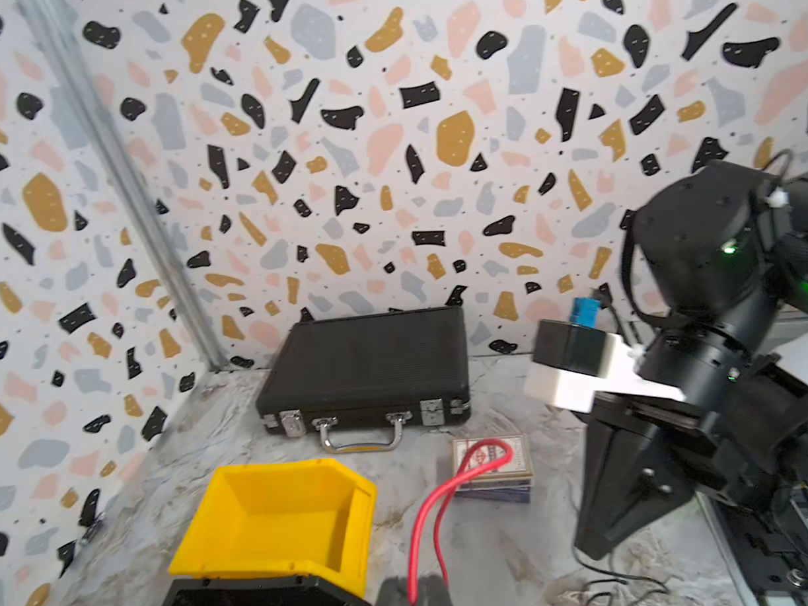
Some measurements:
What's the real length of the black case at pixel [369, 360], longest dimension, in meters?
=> Approximately 0.291 m
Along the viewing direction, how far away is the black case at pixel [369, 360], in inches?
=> Approximately 25.6 in
